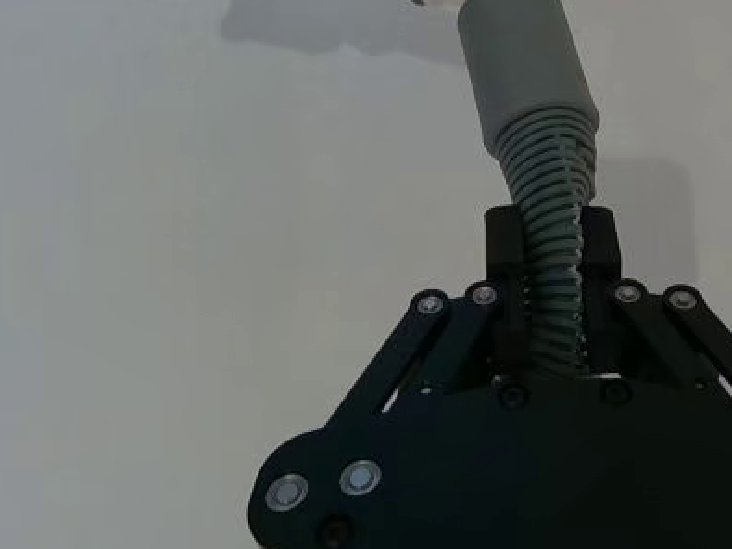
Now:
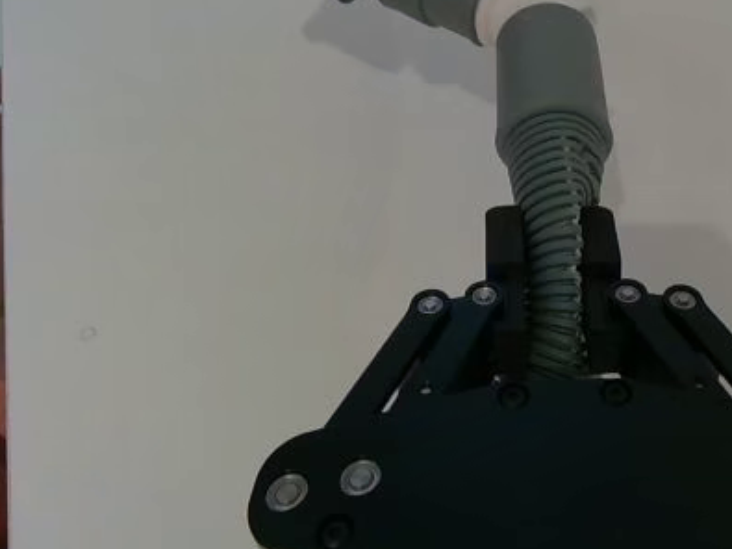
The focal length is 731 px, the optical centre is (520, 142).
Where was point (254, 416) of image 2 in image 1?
[181, 463]
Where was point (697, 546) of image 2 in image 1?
on the gripper
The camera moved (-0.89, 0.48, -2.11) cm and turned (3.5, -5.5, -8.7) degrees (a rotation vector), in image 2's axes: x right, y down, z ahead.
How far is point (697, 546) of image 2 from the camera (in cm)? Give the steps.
Same point in image 1: it moves with the camera, so can't triangulate
Estimated depth ≈ 10.0 cm
